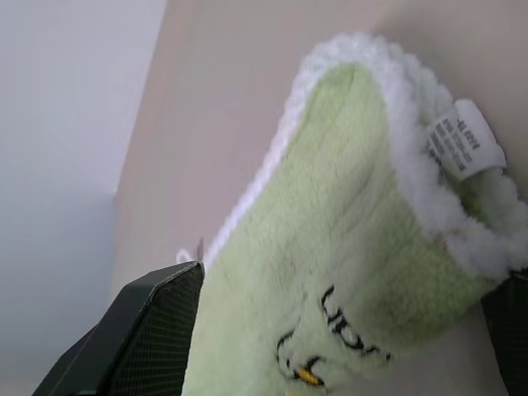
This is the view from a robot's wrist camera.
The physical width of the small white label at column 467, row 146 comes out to 0.6 in.
